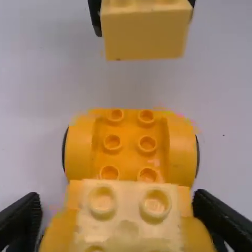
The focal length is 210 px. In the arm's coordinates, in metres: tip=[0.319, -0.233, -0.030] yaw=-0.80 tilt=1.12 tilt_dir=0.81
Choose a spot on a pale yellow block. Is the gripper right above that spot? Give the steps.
Pale yellow block: pixel (126, 218)
Where the gripper would land: (116, 202)
Error right in the picture ≈ 0.006 m
Error up in the picture ≈ -0.014 m
Picture right, in the arm's axes = (cos(yaw), sin(yaw)) = (cos(-0.80), sin(-0.80)) = (0.697, -0.717)
Picture up, in the arm's axes = (-sin(yaw), cos(yaw)) = (0.717, 0.697)
Move = error right × picture right + error up × picture up = 0.006 × (0.697, -0.717) + (-0.014) × (0.717, 0.697) = (-0.006, -0.014) m
New position = tip + move = (0.319, -0.233) + (-0.006, -0.014) = (0.313, -0.247) m
Length of the move = √((-0.006)² + (-0.014)²) = 0.015 m
Lined up (within 0.02 m)? 0.015 < 0.02, so yes
